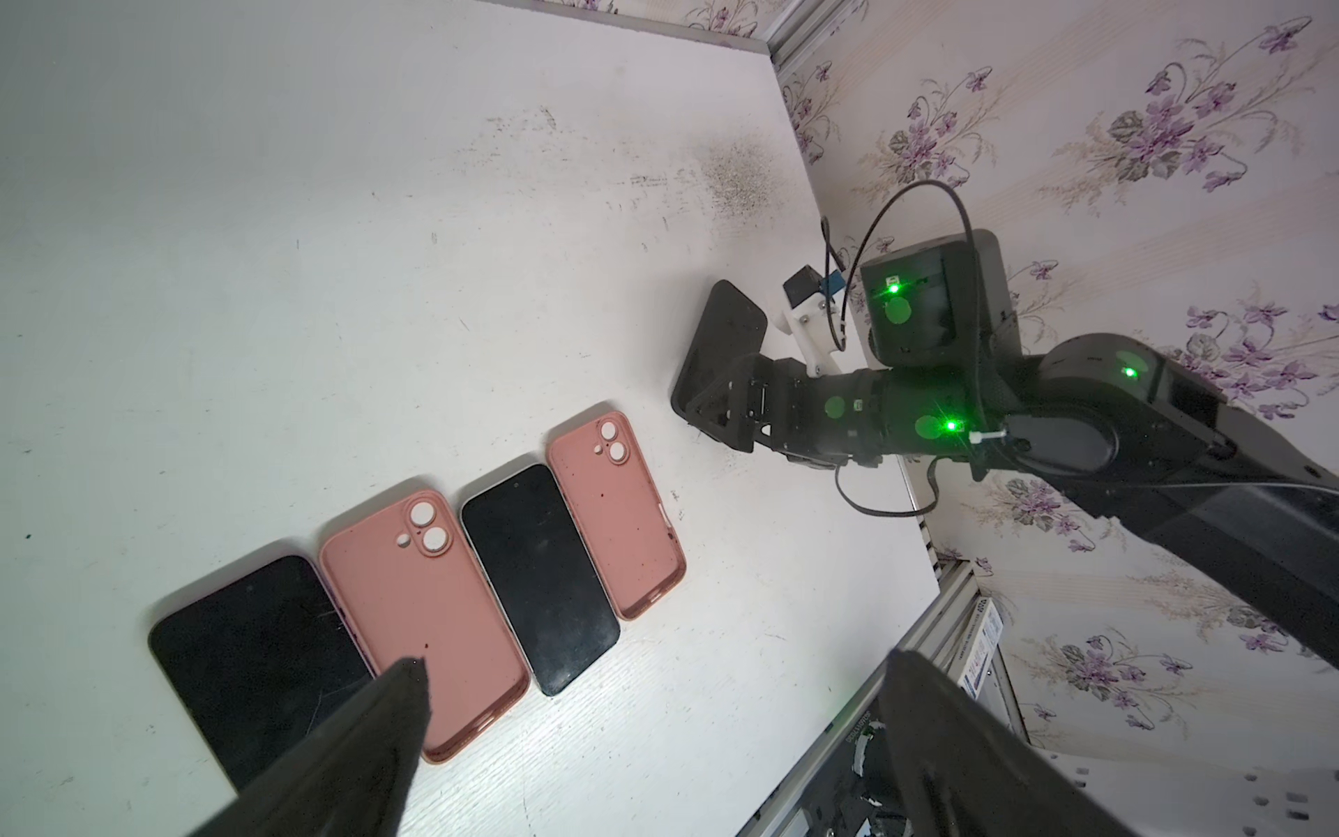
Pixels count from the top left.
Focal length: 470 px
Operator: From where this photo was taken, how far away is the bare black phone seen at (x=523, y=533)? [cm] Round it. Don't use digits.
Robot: Thirty-four centimetres
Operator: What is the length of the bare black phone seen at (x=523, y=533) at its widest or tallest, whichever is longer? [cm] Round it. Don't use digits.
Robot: Fourteen centimetres
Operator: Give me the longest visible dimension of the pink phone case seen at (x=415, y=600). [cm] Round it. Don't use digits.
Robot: Fifteen centimetres
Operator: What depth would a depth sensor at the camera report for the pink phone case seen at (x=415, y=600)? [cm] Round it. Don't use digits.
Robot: Thirty centimetres
